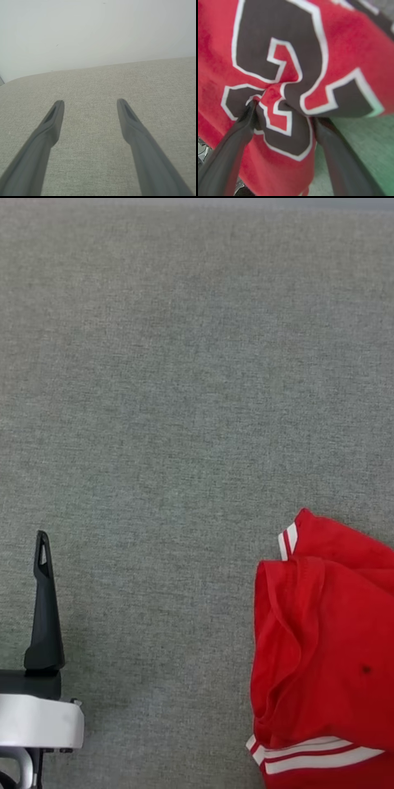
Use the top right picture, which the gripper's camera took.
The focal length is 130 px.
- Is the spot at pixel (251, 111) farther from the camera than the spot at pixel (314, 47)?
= Yes.
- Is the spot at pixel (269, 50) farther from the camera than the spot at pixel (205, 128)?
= No.
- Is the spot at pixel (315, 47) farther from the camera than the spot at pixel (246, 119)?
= No.
